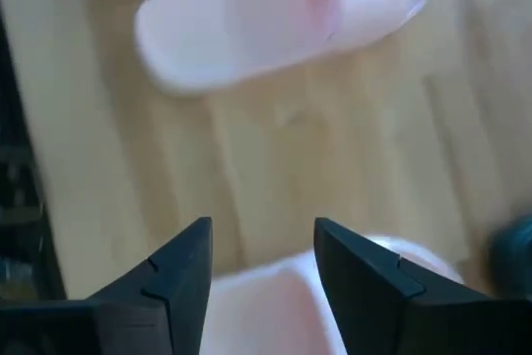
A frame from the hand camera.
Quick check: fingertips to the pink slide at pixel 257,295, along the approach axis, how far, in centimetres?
Around 10.3 cm forward.
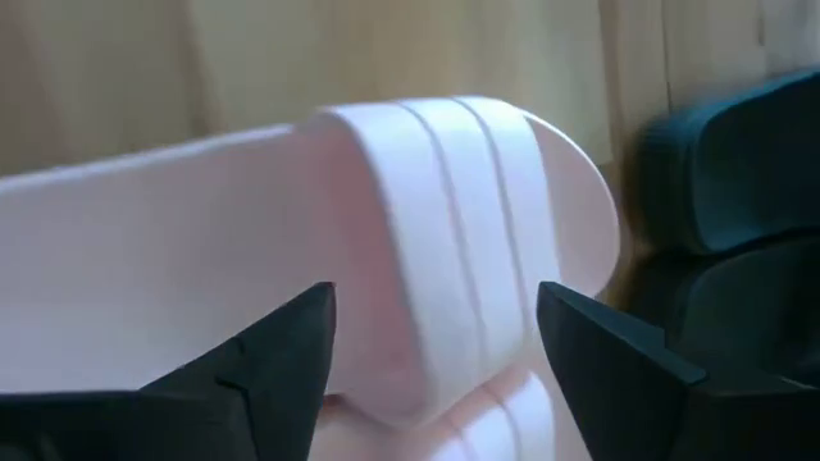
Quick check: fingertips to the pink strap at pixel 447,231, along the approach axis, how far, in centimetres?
Around 2.5 cm forward.
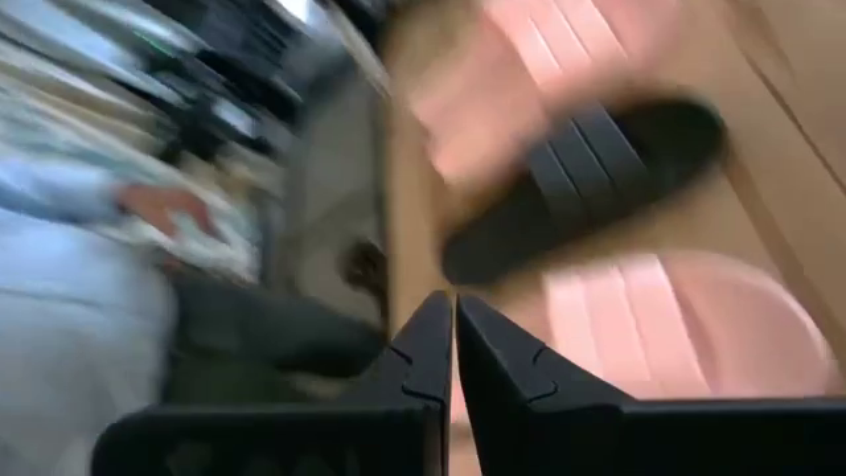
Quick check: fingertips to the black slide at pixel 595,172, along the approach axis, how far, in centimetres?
Around 24.7 cm forward.
